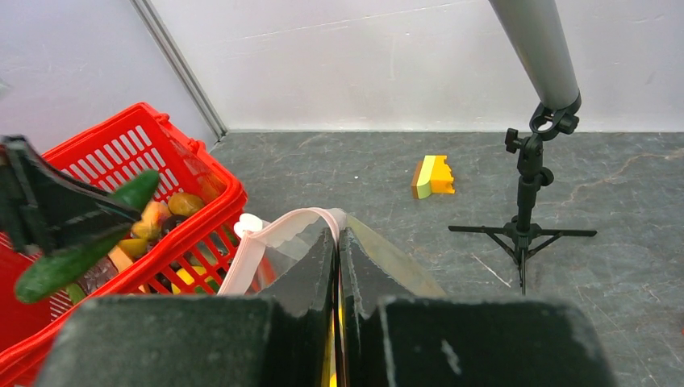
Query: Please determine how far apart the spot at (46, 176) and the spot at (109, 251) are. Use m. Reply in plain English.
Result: The distance is about 0.090 m.
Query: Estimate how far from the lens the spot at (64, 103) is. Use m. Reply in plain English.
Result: Estimated at 0.704 m.
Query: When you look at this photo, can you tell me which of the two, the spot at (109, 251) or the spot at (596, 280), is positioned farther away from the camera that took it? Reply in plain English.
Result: The spot at (596, 280), I'd say.
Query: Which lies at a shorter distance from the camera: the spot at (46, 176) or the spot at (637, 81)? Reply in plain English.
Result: It looks like the spot at (46, 176) is nearer.
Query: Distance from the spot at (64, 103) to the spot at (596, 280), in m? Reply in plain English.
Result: Best guess: 0.964 m.
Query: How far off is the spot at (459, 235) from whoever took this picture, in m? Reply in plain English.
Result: Roughly 0.526 m from the viewpoint.
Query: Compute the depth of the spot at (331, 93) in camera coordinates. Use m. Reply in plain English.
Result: I'd estimate 0.797 m.
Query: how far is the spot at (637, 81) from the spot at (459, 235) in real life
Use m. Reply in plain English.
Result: About 0.372 m apart.
